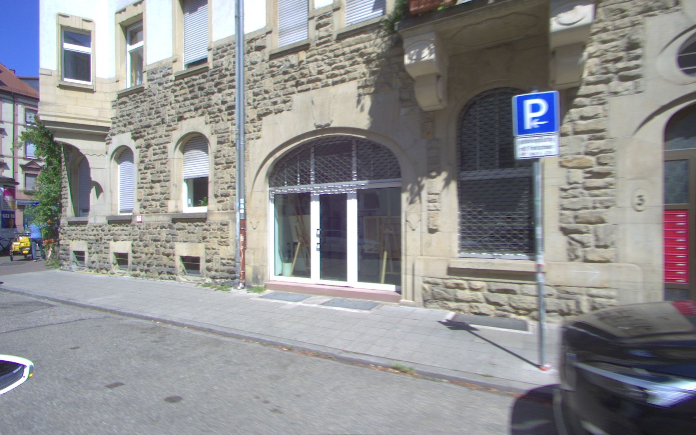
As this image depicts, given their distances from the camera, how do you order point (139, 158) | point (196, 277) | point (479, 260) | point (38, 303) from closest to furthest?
point (479, 260) → point (38, 303) → point (196, 277) → point (139, 158)

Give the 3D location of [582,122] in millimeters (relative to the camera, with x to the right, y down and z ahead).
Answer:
(3492, -1462, 5310)

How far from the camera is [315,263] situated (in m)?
8.02

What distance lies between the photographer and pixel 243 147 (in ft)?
27.7

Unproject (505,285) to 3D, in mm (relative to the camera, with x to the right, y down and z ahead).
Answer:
(2524, 947, 5738)

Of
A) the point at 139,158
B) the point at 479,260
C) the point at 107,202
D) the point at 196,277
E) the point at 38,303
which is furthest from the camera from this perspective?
the point at 107,202

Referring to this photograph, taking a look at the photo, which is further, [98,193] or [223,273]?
[98,193]

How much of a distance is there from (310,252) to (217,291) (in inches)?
102

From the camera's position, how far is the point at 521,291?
5641 millimetres

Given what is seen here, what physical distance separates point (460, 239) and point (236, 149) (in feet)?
18.5

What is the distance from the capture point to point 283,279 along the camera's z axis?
27.7 ft

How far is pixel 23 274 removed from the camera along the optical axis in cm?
1134

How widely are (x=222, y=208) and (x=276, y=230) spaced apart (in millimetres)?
1508

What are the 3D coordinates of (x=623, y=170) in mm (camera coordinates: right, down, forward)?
(3911, -729, 5061)

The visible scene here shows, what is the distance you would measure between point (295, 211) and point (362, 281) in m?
2.87

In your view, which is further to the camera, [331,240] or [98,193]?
[98,193]

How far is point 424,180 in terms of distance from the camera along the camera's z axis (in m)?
6.44

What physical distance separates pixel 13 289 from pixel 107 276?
6.78 ft

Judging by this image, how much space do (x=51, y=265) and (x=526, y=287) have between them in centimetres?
1583

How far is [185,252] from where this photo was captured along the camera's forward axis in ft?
31.0

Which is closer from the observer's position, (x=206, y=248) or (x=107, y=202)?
(x=206, y=248)

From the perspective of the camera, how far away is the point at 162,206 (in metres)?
10.1

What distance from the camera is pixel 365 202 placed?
1285 centimetres
